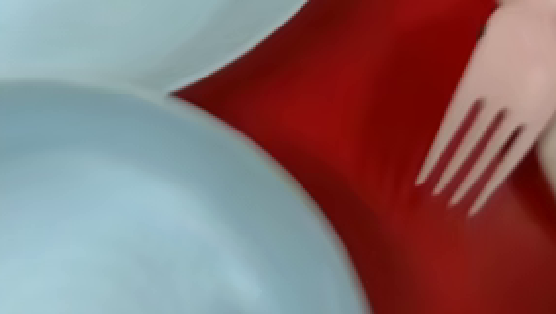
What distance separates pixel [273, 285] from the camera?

~5.9 in.

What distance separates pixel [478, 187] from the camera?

~6.2 in.

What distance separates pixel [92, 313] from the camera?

~5.9 in.

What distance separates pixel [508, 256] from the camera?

~6.8 in.

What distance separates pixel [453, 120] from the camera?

~6.0 in.

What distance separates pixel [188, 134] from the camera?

~4.6 in.

